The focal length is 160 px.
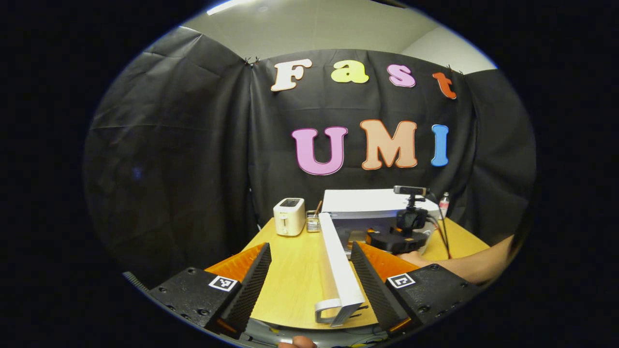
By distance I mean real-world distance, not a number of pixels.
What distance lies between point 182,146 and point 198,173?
0.503 ft

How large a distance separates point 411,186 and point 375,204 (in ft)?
1.618

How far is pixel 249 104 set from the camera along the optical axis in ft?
2.716

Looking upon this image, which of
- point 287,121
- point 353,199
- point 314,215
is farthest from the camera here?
point 287,121

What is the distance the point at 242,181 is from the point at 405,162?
3.047 feet

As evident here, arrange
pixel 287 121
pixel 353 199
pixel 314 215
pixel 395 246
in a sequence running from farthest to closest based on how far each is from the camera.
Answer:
pixel 287 121 → pixel 314 215 → pixel 353 199 → pixel 395 246

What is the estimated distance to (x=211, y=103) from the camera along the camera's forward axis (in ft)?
1.869

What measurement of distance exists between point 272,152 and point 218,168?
0.334 m

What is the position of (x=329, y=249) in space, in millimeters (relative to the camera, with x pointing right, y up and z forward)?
(40, -156, 265)

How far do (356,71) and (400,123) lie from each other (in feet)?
1.477

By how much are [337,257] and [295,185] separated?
669mm

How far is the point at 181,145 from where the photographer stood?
451 millimetres

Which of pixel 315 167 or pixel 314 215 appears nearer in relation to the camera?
pixel 314 215

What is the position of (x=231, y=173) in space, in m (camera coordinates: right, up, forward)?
(-0.411, 0.024, 0.750)

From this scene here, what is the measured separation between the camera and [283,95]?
80.2cm

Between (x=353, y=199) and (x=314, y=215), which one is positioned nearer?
(x=353, y=199)

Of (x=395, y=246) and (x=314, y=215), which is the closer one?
(x=395, y=246)

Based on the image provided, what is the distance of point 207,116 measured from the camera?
0.565 metres

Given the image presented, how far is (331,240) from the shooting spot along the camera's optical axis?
296mm

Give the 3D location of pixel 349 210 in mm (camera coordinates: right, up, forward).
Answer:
(118, -105, 426)

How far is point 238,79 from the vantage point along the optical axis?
2.314 ft

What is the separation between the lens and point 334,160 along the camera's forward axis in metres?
0.820

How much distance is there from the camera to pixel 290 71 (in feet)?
2.500
